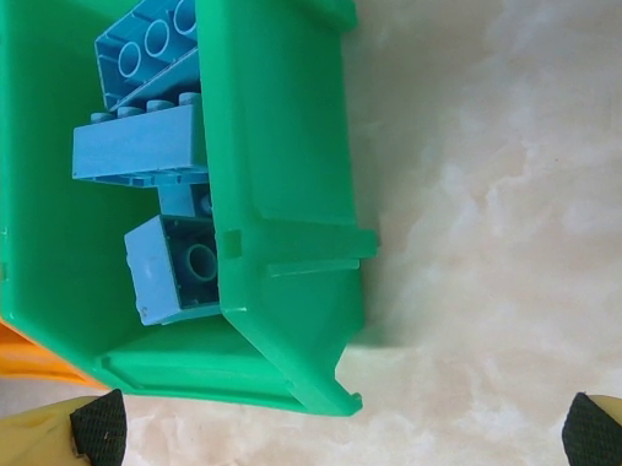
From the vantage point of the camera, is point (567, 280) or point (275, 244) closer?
point (275, 244)

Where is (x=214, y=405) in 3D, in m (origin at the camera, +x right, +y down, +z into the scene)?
(-0.046, 0.082, 0.232)

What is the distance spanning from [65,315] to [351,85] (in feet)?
0.470

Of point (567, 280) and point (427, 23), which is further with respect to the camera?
point (427, 23)

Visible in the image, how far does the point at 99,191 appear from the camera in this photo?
0.685ft

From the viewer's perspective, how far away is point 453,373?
165mm

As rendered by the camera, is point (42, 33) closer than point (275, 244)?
No

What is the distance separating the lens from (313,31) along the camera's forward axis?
173 millimetres

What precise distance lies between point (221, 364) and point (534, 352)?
0.104m

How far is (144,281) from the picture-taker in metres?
0.157

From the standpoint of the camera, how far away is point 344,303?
16.9 centimetres

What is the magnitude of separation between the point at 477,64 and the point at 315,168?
0.067 m

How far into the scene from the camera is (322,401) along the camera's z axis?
14.8 cm

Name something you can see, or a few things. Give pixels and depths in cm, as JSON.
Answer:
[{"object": "green bin", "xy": [279, 184], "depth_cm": 13.5}]

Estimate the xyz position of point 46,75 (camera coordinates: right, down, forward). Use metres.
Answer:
(-0.105, -0.062, 0.196)

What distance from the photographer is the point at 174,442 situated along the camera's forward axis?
24.7 cm

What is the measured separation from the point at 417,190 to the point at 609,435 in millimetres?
111

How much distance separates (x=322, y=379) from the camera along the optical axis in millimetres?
141
